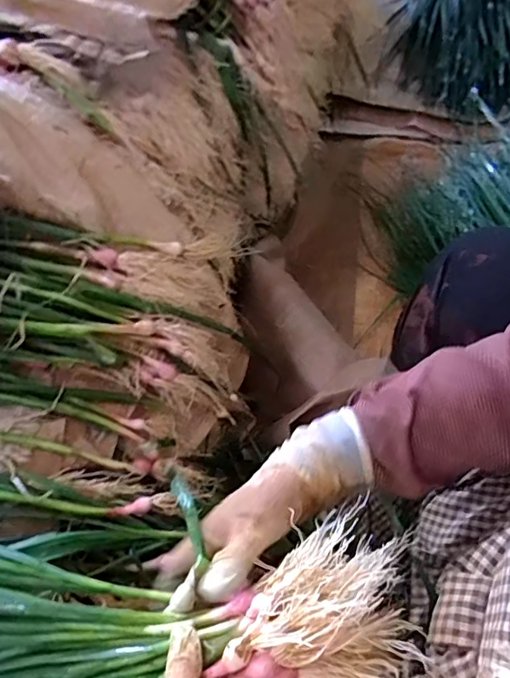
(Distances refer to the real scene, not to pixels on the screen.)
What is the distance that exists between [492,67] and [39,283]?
0.883 meters

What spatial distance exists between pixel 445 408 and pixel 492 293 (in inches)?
6.86

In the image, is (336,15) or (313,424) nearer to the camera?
(313,424)

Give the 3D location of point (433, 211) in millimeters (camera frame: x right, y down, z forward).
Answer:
(287, -197, 828)

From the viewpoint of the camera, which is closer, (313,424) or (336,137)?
(313,424)

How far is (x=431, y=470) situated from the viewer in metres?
0.332

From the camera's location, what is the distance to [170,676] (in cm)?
25.9

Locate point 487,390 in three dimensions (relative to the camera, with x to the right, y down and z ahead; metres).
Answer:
(0.152, 0.035, 0.317)

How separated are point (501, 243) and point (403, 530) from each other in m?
0.280

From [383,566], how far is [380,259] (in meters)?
0.652

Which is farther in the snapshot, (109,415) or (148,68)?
(148,68)

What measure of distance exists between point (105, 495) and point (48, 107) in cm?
33.8

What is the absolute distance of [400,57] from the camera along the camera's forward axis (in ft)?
3.562

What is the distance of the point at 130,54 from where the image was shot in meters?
0.531

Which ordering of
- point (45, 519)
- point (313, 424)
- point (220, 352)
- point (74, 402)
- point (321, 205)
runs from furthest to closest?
point (321, 205), point (220, 352), point (74, 402), point (45, 519), point (313, 424)

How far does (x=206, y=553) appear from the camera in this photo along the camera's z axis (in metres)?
0.328

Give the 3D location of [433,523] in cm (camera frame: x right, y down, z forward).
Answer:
(16.2, 16.7, 42.3)

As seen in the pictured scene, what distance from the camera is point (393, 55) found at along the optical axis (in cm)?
109.1

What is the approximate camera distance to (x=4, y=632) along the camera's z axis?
0.300 metres

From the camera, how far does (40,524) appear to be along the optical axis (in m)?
0.390

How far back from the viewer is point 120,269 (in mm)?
495

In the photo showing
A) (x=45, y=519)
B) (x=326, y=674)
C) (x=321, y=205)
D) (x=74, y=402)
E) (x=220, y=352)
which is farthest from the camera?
(x=321, y=205)

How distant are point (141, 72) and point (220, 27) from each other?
5.43 inches
